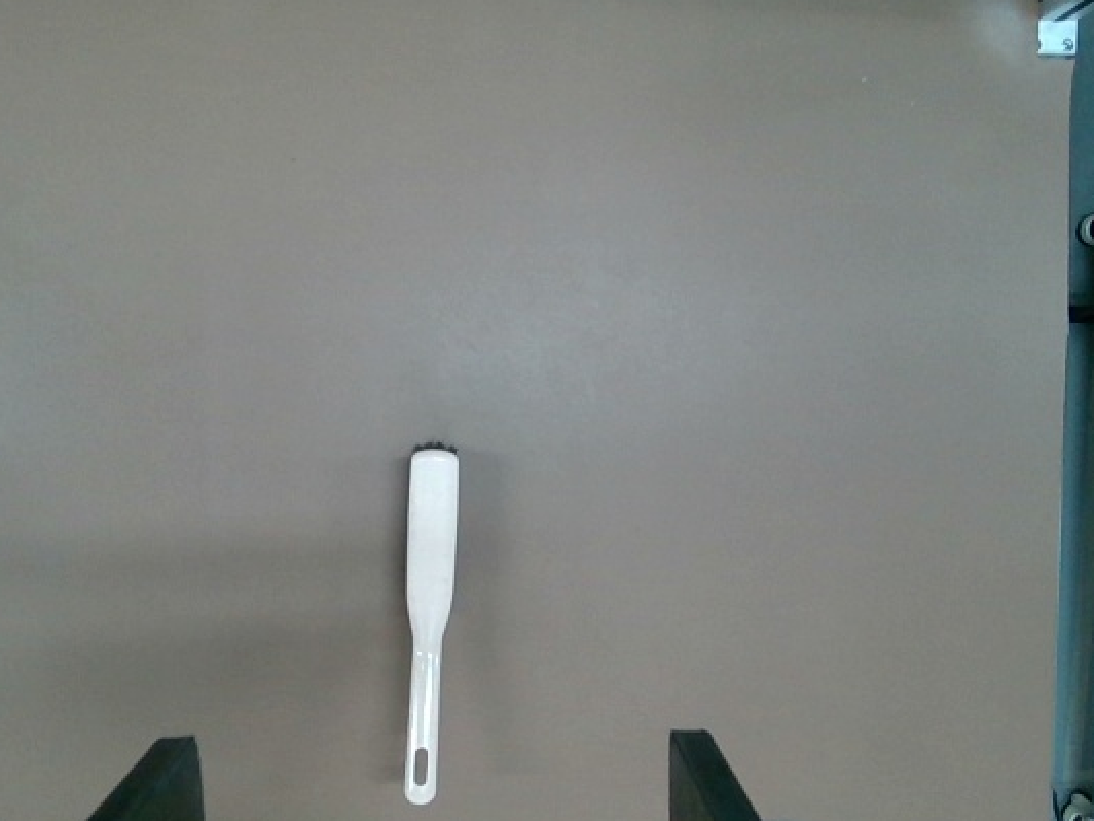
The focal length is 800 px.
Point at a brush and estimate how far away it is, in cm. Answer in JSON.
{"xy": [430, 558], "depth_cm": 63.6}
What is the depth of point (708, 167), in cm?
67.8
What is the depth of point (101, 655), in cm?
67.5
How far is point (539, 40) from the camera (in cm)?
66.4
